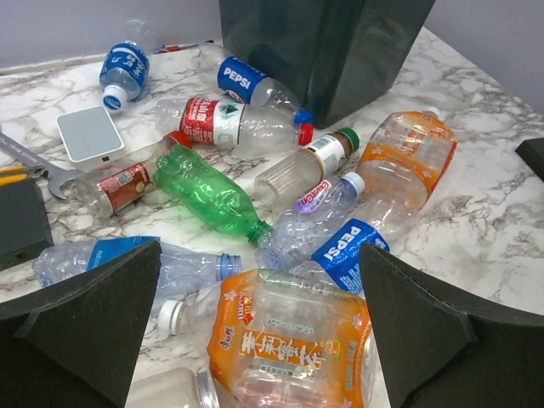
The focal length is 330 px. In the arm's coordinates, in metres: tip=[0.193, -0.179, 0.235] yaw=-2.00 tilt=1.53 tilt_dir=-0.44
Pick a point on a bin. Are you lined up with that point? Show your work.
Bin: at (331, 42)
Where the gripper would land if lowered vertically: (246, 351)
Error right in the picture ≈ 0.085 m
Error up in the picture ≈ 0.341 m
Picture right, in the arm's axes = (cos(yaw), sin(yaw)) = (cos(-2.00), sin(-2.00)) = (-0.416, -0.909)
Picture up, in the arm's axes = (-sin(yaw), cos(yaw)) = (0.909, -0.416)
Move = error right × picture right + error up × picture up = 0.085 × (-0.416, -0.909) + 0.341 × (0.909, -0.416) = (0.275, -0.219) m
Target = tip + move = (0.193, -0.179) + (0.275, -0.219) = (0.468, -0.398) m
Length of the move = √(0.275² + (-0.219)²) = 0.352 m
Lined up (within 0.02 m)? 0.352 ≥ 0.02, so no
